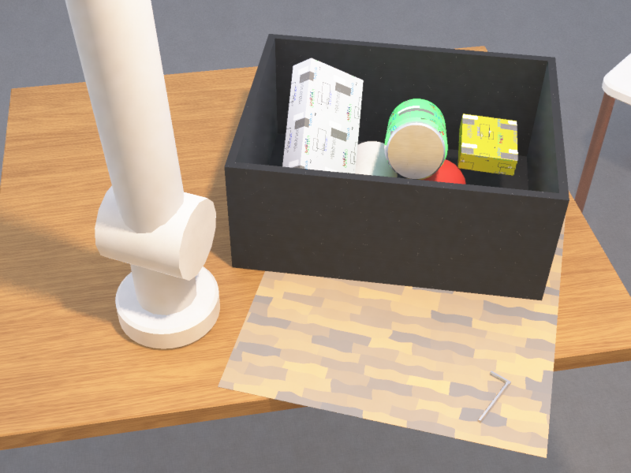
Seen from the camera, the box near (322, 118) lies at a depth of 45.4 inches.
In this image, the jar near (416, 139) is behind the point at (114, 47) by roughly 10.6 inches.
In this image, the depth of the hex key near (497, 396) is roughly 40.4 inches.
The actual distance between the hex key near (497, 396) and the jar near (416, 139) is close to 12.3 inches.
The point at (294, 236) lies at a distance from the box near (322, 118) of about 6.3 inches.
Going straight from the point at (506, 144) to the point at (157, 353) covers 20.5 inches.
